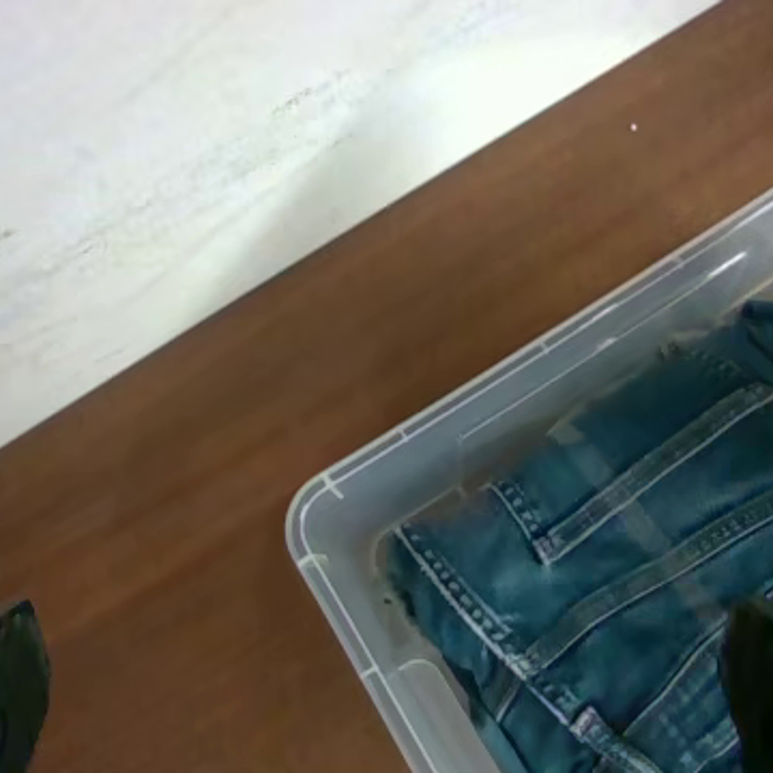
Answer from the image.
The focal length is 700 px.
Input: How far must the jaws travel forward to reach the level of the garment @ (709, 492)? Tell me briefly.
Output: 0.212 meters from the fingertips.
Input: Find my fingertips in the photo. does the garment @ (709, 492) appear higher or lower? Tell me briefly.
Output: In the photo, the garment @ (709, 492) appears higher than the fingertips.
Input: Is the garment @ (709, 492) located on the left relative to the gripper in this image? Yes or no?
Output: No.
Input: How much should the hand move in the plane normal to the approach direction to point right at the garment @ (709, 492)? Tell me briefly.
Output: Shift 0.158 meters right and 0.123 meters down.
